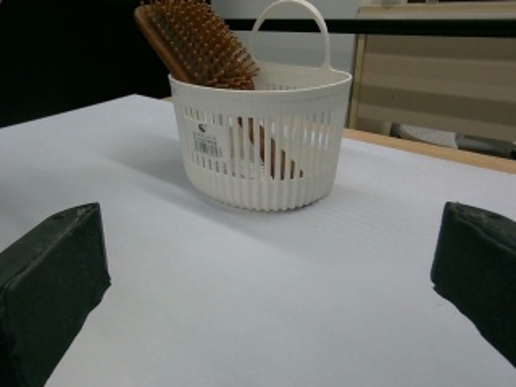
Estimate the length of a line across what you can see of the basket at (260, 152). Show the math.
True size ≈ 14.3 cm
Edges: (176, 123), (347, 94)
Size in the image = sqrt((347 - 176)^2 + (123 - 94)^2) = 173 px
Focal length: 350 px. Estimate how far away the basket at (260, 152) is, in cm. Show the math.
Distance from the camera = focal length * true size / size in the image = 350 * 14.3 / 173 = 28.9 cm
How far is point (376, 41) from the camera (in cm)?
130.8
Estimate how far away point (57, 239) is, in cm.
7.1
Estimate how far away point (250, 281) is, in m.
0.223
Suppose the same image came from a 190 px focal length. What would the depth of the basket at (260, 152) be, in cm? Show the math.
Distance from the camera = focal length * true size / size in the image = 190 * 14.3 / 173 = 15.7 cm
